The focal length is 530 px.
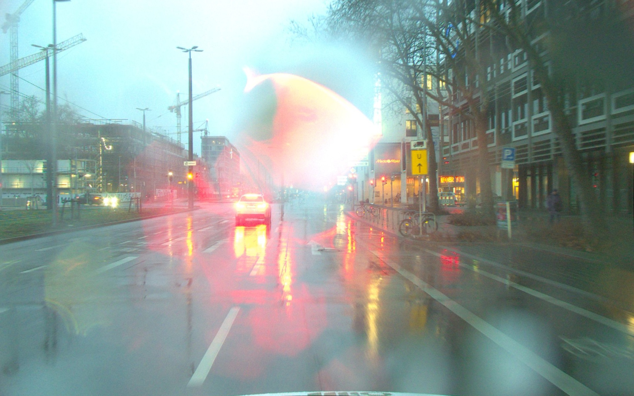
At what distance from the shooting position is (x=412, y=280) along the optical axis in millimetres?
19675

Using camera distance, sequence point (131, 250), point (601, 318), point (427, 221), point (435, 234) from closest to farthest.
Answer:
1. point (601, 318)
2. point (131, 250)
3. point (435, 234)
4. point (427, 221)

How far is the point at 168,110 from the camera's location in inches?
1945

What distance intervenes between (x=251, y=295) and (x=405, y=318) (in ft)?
41.6

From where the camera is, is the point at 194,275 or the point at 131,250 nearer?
the point at 131,250

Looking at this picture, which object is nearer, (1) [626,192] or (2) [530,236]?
(2) [530,236]

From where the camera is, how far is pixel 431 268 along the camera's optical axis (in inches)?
783

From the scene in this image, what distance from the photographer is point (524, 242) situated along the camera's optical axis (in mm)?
17388

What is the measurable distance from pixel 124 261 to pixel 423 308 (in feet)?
37.9

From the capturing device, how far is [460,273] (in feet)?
64.2

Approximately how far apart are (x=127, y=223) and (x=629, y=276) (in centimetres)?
2244

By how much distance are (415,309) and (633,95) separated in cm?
1332

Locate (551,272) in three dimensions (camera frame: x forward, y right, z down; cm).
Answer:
(1111, 478, 155)

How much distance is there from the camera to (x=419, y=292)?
1988cm

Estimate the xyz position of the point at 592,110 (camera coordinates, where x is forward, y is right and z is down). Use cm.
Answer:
(2596, 1315, -390)

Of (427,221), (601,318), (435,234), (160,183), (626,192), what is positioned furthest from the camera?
(160,183)

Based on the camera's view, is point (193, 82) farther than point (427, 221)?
Yes

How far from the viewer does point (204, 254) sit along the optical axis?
50.6 meters

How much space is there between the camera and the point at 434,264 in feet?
64.8

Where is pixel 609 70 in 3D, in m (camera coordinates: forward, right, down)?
(22.70, 12.22, -5.04)

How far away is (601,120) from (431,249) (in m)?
12.1

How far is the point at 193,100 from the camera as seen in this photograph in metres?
49.7

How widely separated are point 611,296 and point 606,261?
4.00 m
